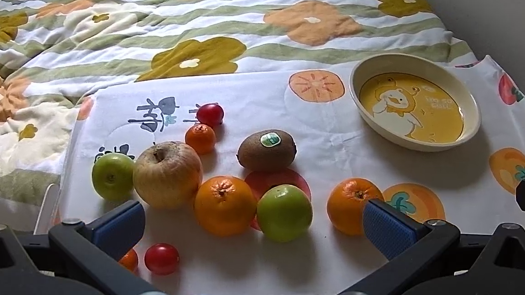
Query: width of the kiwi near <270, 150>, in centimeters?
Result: roughly 4.5 centimeters
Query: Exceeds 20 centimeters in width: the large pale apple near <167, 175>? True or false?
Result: false
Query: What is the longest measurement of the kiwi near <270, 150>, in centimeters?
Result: roughly 6.4 centimeters
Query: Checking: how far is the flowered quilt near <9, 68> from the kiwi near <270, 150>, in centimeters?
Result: roughly 97.2 centimeters
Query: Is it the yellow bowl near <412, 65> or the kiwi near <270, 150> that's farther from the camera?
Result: the yellow bowl
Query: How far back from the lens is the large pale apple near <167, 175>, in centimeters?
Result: roughly 30.9 centimeters
